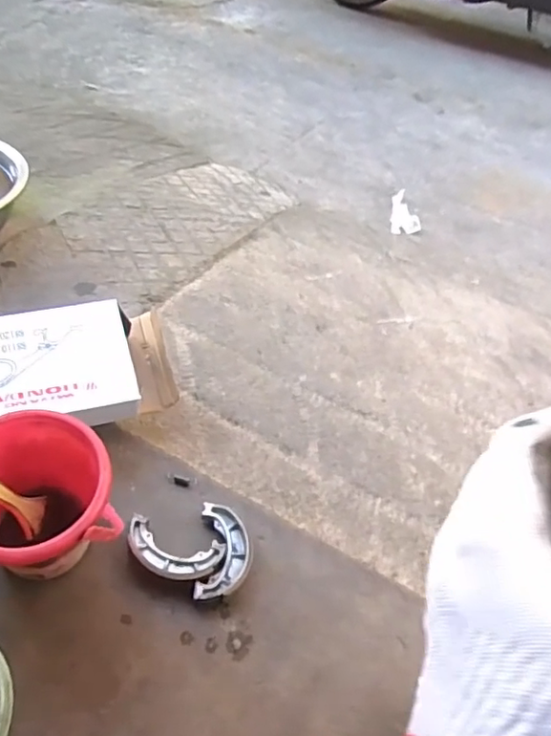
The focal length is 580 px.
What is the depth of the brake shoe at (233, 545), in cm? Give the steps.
Edges: (218, 504), (207, 601)
Physical size across the view ≈ 10.4 cm
Apparent size = √((218 - 207)² + (601 - 504)²) = 98 px
Depth = focal length · physical size / apparent size = 580 · 10.4 / 98 = 61.6 cm
